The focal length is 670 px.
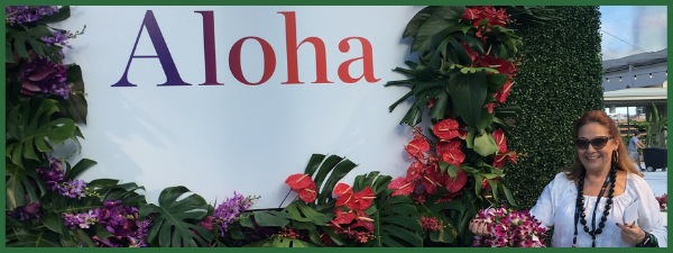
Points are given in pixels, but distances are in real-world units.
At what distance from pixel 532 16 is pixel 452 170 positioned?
3.15ft

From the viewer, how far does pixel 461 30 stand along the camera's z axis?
11.1 feet

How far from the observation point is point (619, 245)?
8.40 ft

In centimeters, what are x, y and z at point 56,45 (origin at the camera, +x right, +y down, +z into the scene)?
(-131, -38, 314)

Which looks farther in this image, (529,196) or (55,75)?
(529,196)

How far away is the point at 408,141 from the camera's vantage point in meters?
3.45

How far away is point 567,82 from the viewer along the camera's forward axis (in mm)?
3773

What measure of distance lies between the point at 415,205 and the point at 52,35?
194 cm

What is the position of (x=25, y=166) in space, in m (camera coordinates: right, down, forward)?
(-1.45, 0.19, 3.11)

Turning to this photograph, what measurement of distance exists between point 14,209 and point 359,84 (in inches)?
68.5

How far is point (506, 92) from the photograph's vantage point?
345 centimetres

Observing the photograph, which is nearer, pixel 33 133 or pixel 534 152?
pixel 33 133

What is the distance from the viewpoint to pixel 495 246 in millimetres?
2930

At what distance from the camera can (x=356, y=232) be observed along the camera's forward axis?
3.29 metres

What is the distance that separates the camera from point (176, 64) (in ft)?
10.8

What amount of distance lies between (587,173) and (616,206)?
0.19 m

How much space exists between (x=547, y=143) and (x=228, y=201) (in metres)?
1.77

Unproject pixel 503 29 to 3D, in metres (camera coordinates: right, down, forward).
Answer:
(0.82, -0.48, 3.30)

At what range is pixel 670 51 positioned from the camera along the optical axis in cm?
352

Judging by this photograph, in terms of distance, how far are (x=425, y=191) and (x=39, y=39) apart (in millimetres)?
2017
